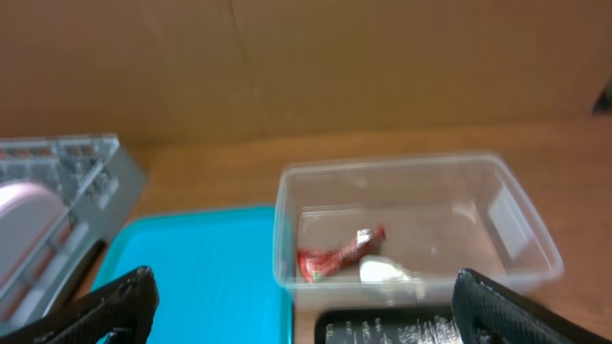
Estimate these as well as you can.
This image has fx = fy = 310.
Which is more close to camera, the spot at [70, 165] or the spot at [491, 231]? Reply in plain English.
Answer:
It's the spot at [491, 231].
what depth is the spot at [290, 233] at
Give it in mm. Reply in plain English.
Answer:
Somewhere near 456 mm.
Which of these two is further from the camera: the spot at [276, 255], the spot at [75, 224]? Reply in plain English.
Answer:
The spot at [75, 224].
Find the depth of the spot at [120, 319]. Give it in mm. Reply in plain English.
Answer:
Looks like 78 mm.
Is distance camera to the spot at [164, 181] smaller than 2000 mm? Reply YES or NO.
Answer:
YES
What distance separates the spot at [120, 319] from the spot at [75, 224]? Give it in mm. Reply in plain English.
Answer:
Around 514 mm, point to point.
If I drew a straight line from the spot at [70, 165] to the spot at [276, 255], how long would it be? Give it in mm. Reply in plain English.
Answer:
That's roughly 530 mm.
